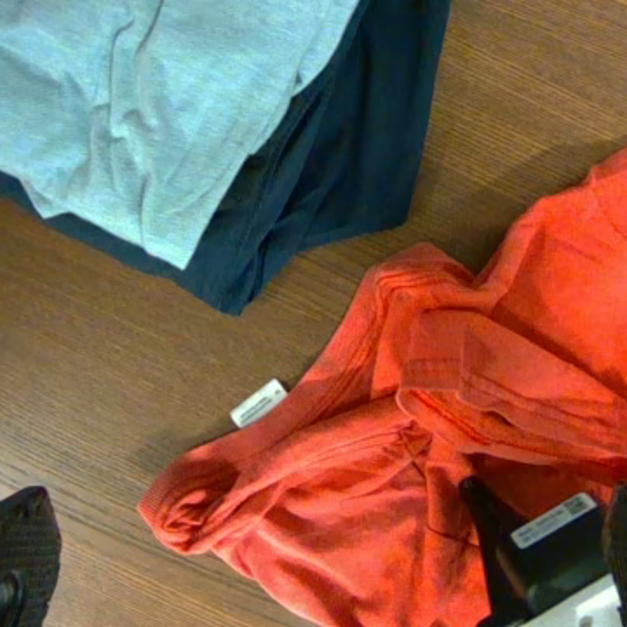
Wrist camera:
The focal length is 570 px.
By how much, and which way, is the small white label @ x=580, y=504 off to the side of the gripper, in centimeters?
8.5 to the right

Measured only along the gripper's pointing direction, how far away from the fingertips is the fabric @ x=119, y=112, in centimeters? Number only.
18.0

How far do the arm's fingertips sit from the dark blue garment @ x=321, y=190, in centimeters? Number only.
21.2

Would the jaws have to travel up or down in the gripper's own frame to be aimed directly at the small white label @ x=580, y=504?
down

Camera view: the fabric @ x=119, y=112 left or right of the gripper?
left

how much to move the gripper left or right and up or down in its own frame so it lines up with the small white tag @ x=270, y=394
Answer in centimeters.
3.7 to the left, 10.5 down

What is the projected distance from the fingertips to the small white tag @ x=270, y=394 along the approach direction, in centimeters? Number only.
19.2

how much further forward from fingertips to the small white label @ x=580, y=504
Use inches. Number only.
3.0

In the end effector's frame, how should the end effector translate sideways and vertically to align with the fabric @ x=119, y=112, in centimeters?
9.2 to the left, 4.4 up

